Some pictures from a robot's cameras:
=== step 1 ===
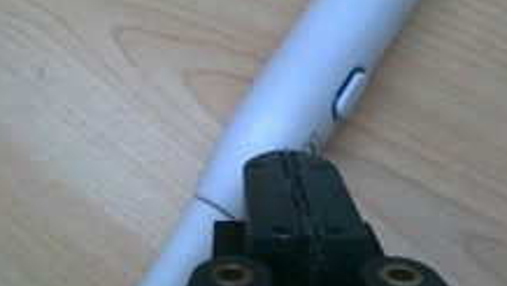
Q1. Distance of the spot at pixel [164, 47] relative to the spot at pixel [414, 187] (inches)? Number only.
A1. 3.3

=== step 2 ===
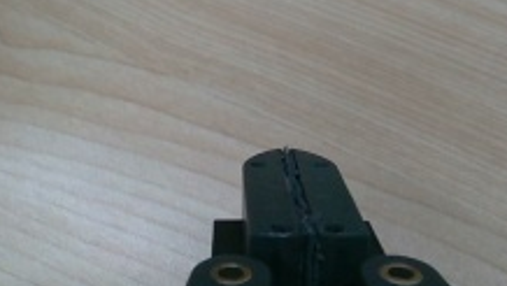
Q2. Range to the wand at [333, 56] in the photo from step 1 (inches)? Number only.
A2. 5.3

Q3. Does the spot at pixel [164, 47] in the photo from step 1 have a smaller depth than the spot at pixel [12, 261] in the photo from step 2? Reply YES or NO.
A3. NO

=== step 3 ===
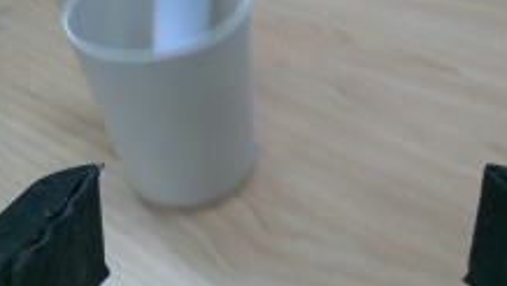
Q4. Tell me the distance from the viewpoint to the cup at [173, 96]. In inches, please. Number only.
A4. 8.1

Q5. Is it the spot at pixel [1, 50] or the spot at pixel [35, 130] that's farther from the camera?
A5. spot at pixel [1, 50]

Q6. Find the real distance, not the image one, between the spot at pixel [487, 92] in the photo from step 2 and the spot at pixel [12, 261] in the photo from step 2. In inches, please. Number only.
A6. 5.9

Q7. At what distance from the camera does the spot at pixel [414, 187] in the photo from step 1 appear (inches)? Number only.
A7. 5.3

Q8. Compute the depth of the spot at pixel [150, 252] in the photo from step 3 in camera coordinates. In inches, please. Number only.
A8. 9.3

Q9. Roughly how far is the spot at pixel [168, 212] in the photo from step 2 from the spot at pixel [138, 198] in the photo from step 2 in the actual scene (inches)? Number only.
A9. 0.4

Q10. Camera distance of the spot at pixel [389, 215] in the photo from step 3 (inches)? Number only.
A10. 9.5

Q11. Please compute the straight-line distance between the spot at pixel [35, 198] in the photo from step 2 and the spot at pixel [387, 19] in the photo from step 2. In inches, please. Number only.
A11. 5.1

